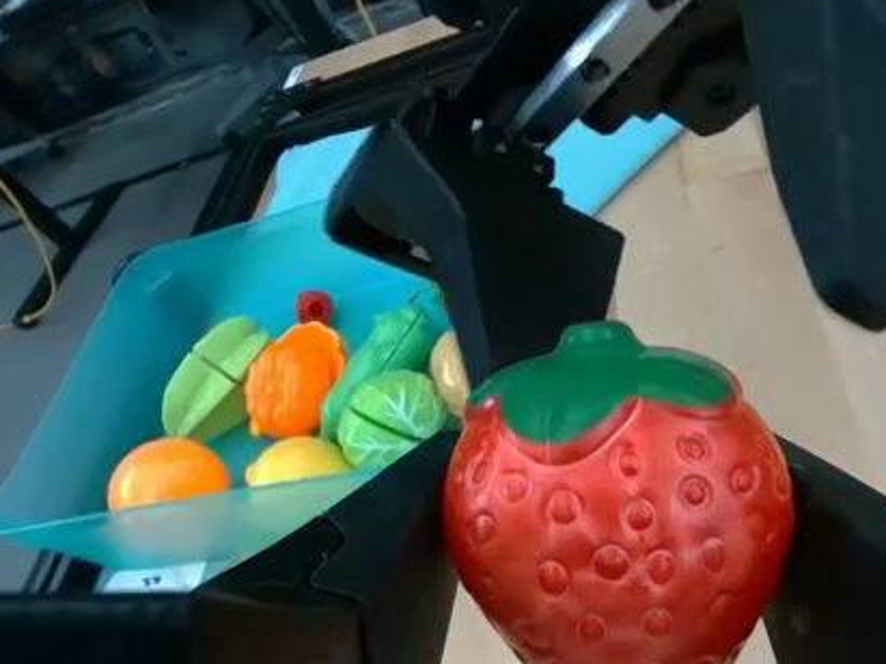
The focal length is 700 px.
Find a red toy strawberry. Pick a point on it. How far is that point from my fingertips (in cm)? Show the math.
Where the fingertips would meet: pixel (605, 463), depth ≈ 11.0 cm
Red toy strawberry: pixel (617, 499), depth ≈ 6.9 cm
Forward = object depth - fingertip depth = 6.9 - 11.0 = -4.1 cm
Right of the fingertips ≈ -0.3 cm
Down from the fingertips ≈ -0.4 cm
Total distance = √(forward² + right² + down²) = √((-4.1)² + (-0.3)² + (-0.4)²) = 4.1 cm
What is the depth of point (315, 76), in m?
0.68
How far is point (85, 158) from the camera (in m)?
3.14
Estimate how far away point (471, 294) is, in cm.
12.9
